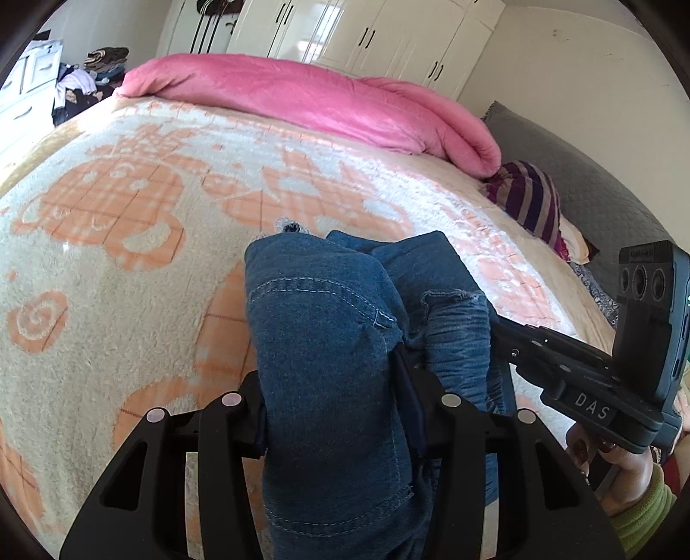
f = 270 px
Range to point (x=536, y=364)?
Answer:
0.104m
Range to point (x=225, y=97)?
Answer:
0.521m
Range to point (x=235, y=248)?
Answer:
0.223m
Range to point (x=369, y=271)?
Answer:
0.138m
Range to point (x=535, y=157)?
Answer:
1.271m
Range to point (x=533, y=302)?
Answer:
0.392m
